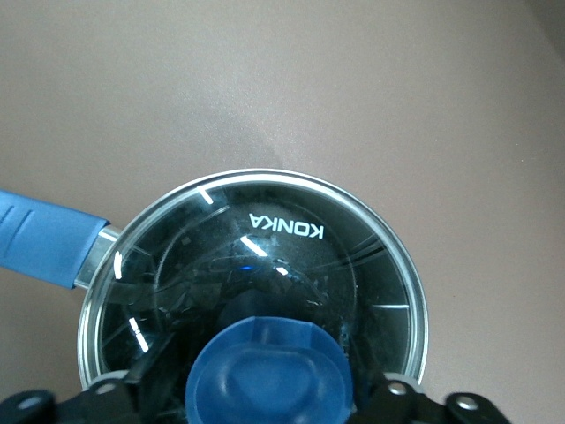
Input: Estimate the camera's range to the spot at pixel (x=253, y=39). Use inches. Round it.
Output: 10 inches.
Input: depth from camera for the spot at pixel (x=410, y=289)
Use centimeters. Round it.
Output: 17 centimeters.
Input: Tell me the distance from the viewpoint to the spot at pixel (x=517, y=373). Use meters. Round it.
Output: 0.28 meters.
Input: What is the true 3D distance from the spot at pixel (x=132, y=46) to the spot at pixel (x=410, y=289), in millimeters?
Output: 240 millimeters.
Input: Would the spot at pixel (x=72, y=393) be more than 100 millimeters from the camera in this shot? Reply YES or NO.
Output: YES.
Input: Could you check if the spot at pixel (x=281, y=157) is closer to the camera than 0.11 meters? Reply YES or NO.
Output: NO.
